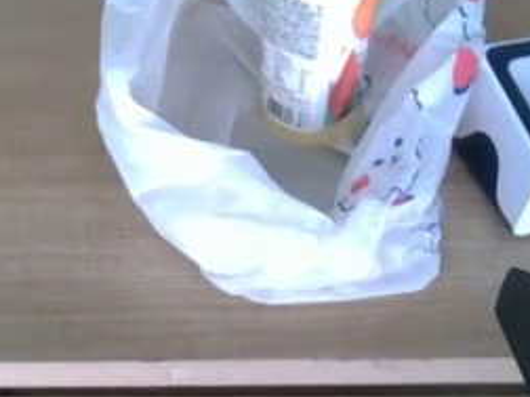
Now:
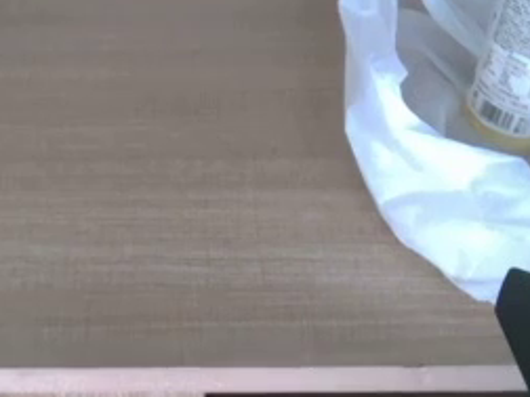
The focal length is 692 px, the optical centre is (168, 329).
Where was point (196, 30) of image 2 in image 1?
[14, 29]
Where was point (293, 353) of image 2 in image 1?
[34, 348]
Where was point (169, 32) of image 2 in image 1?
out of view
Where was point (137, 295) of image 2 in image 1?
out of view
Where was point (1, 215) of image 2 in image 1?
out of view
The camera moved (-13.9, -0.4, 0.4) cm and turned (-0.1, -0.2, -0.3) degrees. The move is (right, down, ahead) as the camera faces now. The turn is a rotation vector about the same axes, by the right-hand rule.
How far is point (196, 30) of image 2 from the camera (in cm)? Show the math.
Match in image 1: (14, 29)
Lens distortion: small
Corrected for the turn = (14, 29) rotated by (0.1, 0.2, 0.3) degrees = (18, 27)
Shift in x = 18 − 196 = -178 px
Pixels from centre = 18 − 168 = -150 px
Depth = (focal length × move right − pixels from centre × move ahead) / shift = (692 × (-13.9) − (-150) × 0.4) / (-178) = (-9618.8 − (-60)) / (-178) = -9558.8 / (-178) = 53.7 cm
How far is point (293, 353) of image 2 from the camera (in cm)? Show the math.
Match in image 1: (34, 348)
Lens distortion: small
Corrected for the turn = (34, 348) rotated by (0.1, 0.2, 0.3) degrees = (36, 346)
Shift in x = 36 − 293 = -257 px
Pixels from centre = 36 − 168 = -132 px
Depth = (focal length × move right − pixels from centre × move ahead) / shift = (692 × (-13.9) − (-132) × 0.4) / (-257) = (-9618.8 − (-52.8)) / (-257) = -9566 / (-257) = 37.2 cm
